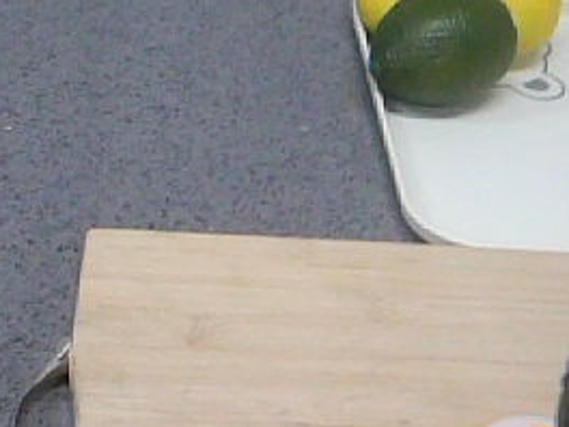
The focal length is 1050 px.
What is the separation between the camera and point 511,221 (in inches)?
20.54

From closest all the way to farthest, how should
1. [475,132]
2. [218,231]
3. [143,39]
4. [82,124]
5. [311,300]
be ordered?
[311,300] < [218,231] < [82,124] < [475,132] < [143,39]

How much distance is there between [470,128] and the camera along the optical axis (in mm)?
585

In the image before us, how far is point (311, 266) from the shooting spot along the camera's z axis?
1.494ft

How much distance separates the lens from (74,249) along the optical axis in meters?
0.468

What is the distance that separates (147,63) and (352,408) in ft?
0.925

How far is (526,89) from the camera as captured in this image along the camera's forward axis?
0.628 metres

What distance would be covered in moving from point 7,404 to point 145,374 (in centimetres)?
5.3

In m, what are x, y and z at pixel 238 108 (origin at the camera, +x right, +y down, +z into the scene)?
(-0.025, -0.057, 0.576)

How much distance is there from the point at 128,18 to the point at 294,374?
314 mm

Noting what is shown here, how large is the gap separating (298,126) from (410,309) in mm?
161

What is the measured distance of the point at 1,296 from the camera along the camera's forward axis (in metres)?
0.439

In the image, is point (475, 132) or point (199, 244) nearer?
point (199, 244)

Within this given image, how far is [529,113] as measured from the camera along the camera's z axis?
0.608 metres

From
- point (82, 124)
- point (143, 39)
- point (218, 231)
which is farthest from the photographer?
point (143, 39)

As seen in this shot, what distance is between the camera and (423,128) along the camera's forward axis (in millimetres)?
580

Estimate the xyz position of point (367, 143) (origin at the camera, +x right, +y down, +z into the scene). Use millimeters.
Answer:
(44, -37, 564)

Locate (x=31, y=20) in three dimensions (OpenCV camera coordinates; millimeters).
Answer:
(-150, -115, 626)

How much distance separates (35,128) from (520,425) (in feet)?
0.936

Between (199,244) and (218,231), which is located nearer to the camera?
(199,244)

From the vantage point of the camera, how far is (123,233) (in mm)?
456

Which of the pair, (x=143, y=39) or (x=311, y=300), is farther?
(x=143, y=39)

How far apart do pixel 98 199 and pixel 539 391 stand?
0.219 meters
